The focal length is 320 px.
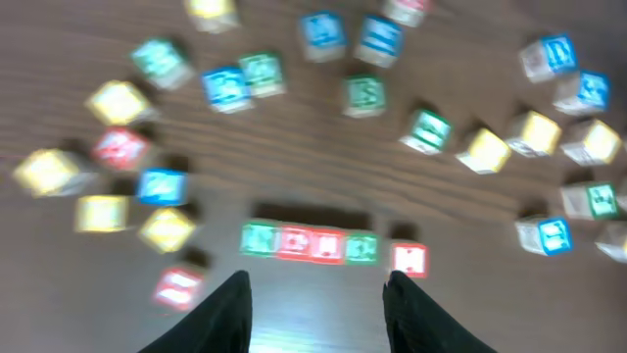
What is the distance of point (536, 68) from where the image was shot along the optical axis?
0.33 meters

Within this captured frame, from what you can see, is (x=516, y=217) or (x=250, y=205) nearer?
(x=250, y=205)

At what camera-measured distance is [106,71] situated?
0.31 meters

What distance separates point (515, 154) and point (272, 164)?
259mm

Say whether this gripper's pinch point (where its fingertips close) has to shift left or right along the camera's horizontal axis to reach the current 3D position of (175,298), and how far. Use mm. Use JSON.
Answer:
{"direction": "left", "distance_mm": 121}

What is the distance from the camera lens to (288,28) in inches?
12.75

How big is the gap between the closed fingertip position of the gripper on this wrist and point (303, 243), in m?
0.19

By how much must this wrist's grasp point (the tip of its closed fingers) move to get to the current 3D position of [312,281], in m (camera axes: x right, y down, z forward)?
(-0.003, 0.071, 0.221)

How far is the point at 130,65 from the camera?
30.8 cm

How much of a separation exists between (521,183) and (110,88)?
41.5 cm

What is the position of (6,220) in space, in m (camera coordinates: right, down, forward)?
(-0.287, 0.040, 0.292)

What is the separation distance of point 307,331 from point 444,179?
20.8 centimetres

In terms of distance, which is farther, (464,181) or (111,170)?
(464,181)

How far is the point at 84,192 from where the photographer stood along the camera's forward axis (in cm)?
30.0

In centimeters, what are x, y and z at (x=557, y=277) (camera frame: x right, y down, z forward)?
(26.1, 10.9, 33.9)

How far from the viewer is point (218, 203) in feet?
1.02

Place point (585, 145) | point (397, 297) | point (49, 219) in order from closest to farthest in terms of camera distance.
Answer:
point (397, 297) → point (49, 219) → point (585, 145)

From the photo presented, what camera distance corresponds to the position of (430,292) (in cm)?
32.6

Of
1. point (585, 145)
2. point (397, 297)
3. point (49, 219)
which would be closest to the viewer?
point (397, 297)

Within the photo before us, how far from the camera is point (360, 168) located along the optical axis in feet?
1.06

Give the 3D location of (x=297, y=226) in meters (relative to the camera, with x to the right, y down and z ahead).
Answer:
(-0.016, 0.044, 0.286)

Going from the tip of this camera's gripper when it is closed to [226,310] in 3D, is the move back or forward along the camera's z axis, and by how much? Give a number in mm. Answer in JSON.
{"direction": "back", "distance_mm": 21}

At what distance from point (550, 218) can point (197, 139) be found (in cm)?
36.2

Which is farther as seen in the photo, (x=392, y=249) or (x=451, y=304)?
(x=451, y=304)

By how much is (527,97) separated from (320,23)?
239 mm

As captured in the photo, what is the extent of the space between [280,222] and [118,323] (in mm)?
180

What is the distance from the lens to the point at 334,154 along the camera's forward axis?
1.059 feet
